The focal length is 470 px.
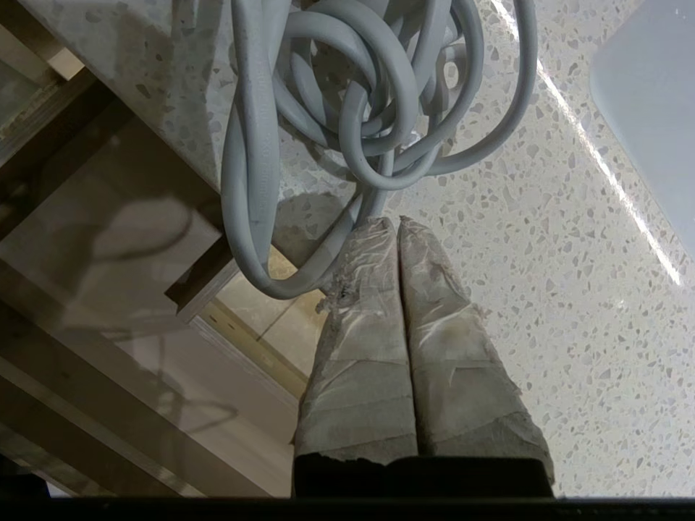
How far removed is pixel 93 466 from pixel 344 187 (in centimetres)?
54.2

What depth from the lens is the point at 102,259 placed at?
66.4 centimetres

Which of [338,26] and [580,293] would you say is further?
[580,293]

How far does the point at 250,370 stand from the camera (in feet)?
2.500

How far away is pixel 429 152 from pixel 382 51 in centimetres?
4.0

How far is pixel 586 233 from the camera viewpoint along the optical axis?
0.197 meters

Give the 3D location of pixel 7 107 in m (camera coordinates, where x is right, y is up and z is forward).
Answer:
(-0.566, 0.255, 0.785)

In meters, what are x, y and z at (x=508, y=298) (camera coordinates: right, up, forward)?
(0.064, -0.015, 0.185)

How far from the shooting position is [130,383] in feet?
2.304

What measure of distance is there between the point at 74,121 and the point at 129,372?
35.8cm

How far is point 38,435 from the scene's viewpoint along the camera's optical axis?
50.6 cm

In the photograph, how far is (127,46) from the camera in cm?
14.1

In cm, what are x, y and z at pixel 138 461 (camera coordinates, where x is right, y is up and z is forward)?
(-26.7, -25.8, 60.1)

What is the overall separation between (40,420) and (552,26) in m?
0.610

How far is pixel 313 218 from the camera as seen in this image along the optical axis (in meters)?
0.156

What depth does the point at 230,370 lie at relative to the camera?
2.465 feet

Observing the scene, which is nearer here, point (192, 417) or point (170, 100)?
point (170, 100)

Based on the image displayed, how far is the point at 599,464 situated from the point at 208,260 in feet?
1.981

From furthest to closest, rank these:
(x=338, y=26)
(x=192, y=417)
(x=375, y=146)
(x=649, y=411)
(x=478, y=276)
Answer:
(x=192, y=417) > (x=649, y=411) > (x=478, y=276) > (x=375, y=146) > (x=338, y=26)

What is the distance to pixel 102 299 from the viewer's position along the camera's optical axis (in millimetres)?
672

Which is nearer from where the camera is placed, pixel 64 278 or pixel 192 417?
pixel 64 278

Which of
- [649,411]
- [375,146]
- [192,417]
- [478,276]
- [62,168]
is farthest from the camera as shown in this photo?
[192,417]

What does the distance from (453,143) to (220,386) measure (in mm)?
671
